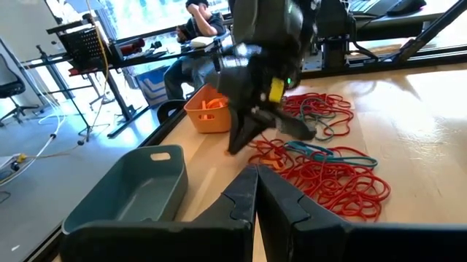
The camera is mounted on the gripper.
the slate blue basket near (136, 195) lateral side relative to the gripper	left
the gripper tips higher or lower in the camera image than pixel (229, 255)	higher
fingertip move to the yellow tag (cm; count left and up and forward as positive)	-4.0, 0.1, 20.0
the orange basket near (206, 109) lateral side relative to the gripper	left
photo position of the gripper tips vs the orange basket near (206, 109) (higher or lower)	lower
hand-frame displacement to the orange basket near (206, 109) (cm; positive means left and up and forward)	6.6, -5.6, 34.4
